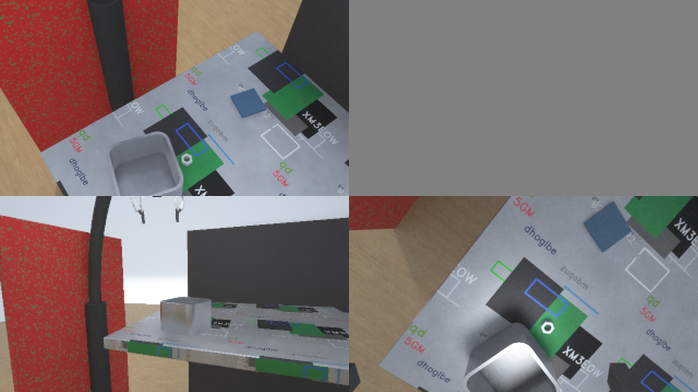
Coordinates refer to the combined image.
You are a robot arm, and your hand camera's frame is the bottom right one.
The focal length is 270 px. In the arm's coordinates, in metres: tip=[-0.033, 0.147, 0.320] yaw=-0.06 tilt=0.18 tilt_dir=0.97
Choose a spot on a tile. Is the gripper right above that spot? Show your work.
Tile: pixel (607, 227)
Where the gripper would land: (497, 265)
Offset right in the image: about 0.173 m
Offset up in the image: about 0.059 m
Image right, in the arm's axes = (cos(yaw), sin(yaw)) = (cos(-0.06), sin(-0.06)) = (0.998, -0.060)
Image up, in the arm's axes = (-sin(yaw), cos(yaw)) = (0.060, 0.998)
Move = offset right * image right + offset up * image up = 0.173 * (0.998, -0.060) + 0.059 * (0.060, 0.998) = (0.176, 0.049) m
Goal = tip + move = (-0.033, 0.147) + (0.176, 0.049) = (0.143, 0.196) m
Distance to move = sqrt(0.176^2 + 0.049^2) = 0.183 m
Lined up (within 0.02 m)? 0.183 >= 0.02, so no
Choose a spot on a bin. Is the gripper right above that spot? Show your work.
Bin: pixel (510, 365)
Where the gripper would land: (497, 265)
Offset right in the image: about 0.018 m
Offset up in the image: about -0.172 m
Image right, in the arm's axes = (cos(yaw), sin(yaw)) = (cos(-0.06), sin(-0.06)) = (0.998, -0.060)
Image up, in the arm's axes = (-sin(yaw), cos(yaw)) = (0.060, 0.998)
Move = offset right * image right + offset up * image up = 0.018 * (0.998, -0.060) + (-0.172) * (0.060, 0.998) = (0.008, -0.173) m
Goal = tip + move = (-0.033, 0.147) + (0.008, -0.173) = (-0.025, -0.026) m
Distance to move = sqrt(0.008^2 + (-0.173)^2) = 0.173 m
Lined up (within 0.02 m)? 0.173 >= 0.02, so no
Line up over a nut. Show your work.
Nut: pixel (548, 329)
Where the gripper would land: (497, 265)
Offset right in the image: about 0.084 m
Offset up in the image: about -0.109 m
Image right, in the arm's axes = (cos(yaw), sin(yaw)) = (cos(-0.06), sin(-0.06)) = (0.998, -0.060)
Image up, in the arm's axes = (-sin(yaw), cos(yaw)) = (0.060, 0.998)
Move = offset right * image right + offset up * image up = 0.084 * (0.998, -0.060) + (-0.109) * (0.060, 0.998) = (0.077, -0.114) m
Goal = tip + move = (-0.033, 0.147) + (0.077, -0.114) = (0.044, 0.033) m
Distance to move = sqrt(0.077^2 + (-0.114)^2) = 0.138 m
Lined up before moving (within 0.02 m)? 0.138 >= 0.02, so no
